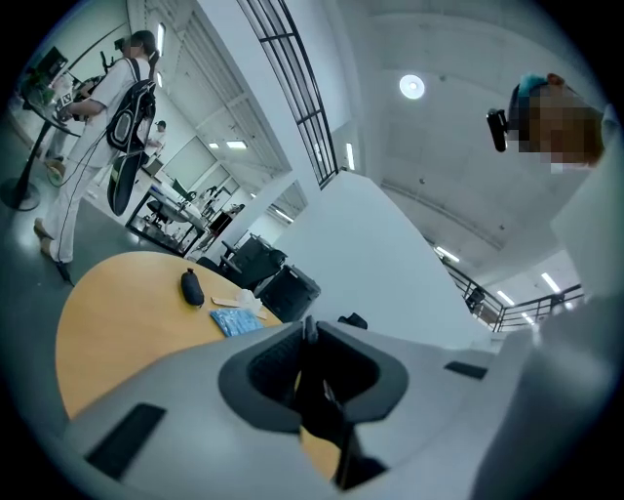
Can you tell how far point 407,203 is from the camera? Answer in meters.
Approx. 5.510 meters
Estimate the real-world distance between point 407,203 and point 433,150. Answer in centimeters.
Approx. 256.8 centimeters
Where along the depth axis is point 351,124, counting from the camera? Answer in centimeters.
Approx. 365.3 centimeters
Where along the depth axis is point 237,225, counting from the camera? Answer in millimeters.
Approx. 2301 millimeters
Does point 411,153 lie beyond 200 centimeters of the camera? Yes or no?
Yes
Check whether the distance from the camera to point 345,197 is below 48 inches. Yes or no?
No
